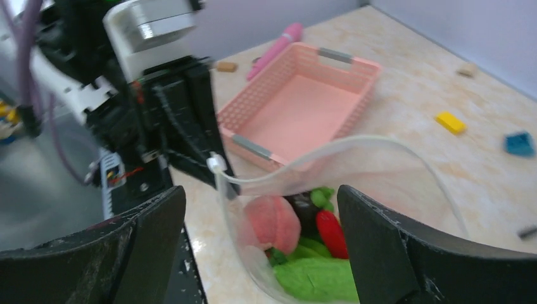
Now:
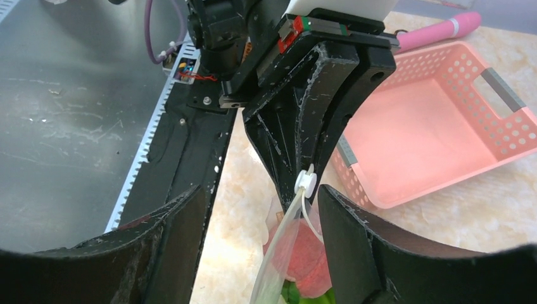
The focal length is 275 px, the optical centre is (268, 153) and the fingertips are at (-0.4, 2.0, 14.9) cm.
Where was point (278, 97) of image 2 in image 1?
[168, 126]
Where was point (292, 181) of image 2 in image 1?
[208, 169]
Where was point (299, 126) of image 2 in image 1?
[185, 134]
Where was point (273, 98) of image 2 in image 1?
[165, 132]
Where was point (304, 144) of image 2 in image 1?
[198, 143]
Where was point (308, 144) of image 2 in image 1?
[200, 142]
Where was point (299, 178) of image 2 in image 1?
[209, 163]
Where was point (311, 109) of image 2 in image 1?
[183, 121]
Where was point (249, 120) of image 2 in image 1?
[170, 158]
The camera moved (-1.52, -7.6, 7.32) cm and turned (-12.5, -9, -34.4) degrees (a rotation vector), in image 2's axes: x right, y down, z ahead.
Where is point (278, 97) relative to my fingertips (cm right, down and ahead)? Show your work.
Match in image 1: (168, 126)
Lens distortion: small
Corrected for the turn = (168, 126) rotated by (12.5, 9, 34.4) degrees = (258, 27)
Shift in y = 27 - 97 = -70 px
Pixels from centre = 27 - 153 = -126 px
Depth = (focal length * move down - pixels from centre * move ahead) / shift = (275 * (-7.6) - (-126) * 7.32) / (-70) = (-2090 - (-922.32)) / (-70) = -1167.68 / (-70) = 16.7 cm
Right of the camera = (x - centre x) * depth / focal length = (278 - 268) * 16.7 / 275 = 0.6 cm
Down from the camera = (y - centre y) * depth / focal length = (97 - 153) * 16.7 / 275 = -3.4 cm
Offset = (right, down, depth) - fingertips = (0.6, -3.4, 16.7) - (-0.4, 2.0, 14.9) = (1.0, -5.4, 1.8) cm
Between the fingers? no
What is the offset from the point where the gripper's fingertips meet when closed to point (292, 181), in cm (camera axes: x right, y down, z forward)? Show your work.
Match in image 1: (208, 169)
Lens distortion: small
Corrected for the turn = (208, 169) rotated by (12.5, 9, 34.4) degrees = (268, 88)
Shift in y = 88 - 181 = -93 px
Pixels from centre = 88 - 153 = -65 px
Depth = (focal length * move down - pixels from centre * move ahead) / shift = (275 * (-7.6) - (-65) * 7.32) / (-93) = (-2090 - (-475.8)) / (-93) = -1614.2 / (-93) = 17.4 cm
Right of the camera = (x - centre x) * depth / focal length = (292 - 268) * 17.4 / 275 = 1.5 cm
Down from the camera = (y - centre y) * depth / focal length = (181 - 153) * 17.4 / 275 = 1.8 cm
Offset = (right, down, depth) - fingertips = (1.5, 1.8, 17.4) - (-0.4, 2.0, 14.9) = (1.9, -0.2, 2.5) cm
Between the fingers? no
